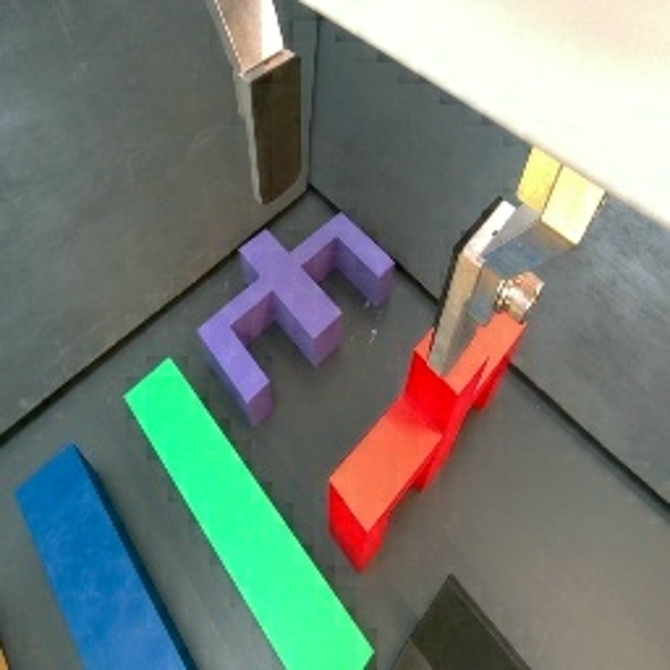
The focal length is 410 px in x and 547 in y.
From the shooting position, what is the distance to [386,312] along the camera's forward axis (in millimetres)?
363

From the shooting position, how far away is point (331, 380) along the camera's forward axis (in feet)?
1.085

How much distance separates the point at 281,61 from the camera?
13.0 cm

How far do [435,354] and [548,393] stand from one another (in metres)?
0.224

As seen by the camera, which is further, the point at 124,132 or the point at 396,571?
the point at 124,132

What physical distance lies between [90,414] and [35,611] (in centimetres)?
10.4

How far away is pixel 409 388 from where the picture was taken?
0.793 feet

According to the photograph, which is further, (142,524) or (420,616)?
(142,524)

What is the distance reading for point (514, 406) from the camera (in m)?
0.319

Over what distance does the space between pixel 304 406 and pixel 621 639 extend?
0.230 metres

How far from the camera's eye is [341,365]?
337 millimetres

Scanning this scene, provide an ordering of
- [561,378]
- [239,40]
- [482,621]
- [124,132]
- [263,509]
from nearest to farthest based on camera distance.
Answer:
[239,40] < [482,621] < [263,509] < [561,378] < [124,132]

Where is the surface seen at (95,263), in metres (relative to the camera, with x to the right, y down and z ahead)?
(-0.186, -0.045, 0.326)

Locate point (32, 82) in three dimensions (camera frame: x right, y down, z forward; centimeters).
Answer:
(-21.5, -14.0, 29.7)

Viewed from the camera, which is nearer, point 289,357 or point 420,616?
point 420,616

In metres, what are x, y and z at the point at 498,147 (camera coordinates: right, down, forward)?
(0.140, -0.117, 0.333)

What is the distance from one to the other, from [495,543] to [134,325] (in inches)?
12.03

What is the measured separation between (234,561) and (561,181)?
0.703 feet

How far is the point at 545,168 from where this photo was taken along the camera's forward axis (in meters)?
0.097

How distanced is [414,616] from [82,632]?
188 mm

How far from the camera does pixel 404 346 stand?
1.134ft

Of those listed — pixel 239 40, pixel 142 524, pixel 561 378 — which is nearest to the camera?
pixel 239 40

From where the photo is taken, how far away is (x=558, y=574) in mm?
263
